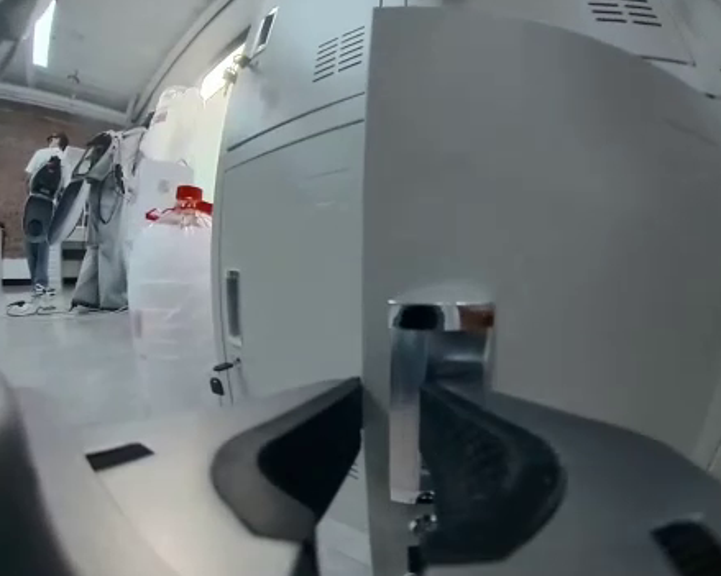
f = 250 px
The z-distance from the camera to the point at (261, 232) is 28.8 centimeters.
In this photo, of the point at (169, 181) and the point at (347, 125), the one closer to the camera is the point at (347, 125).
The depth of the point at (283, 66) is 25.3 centimeters.
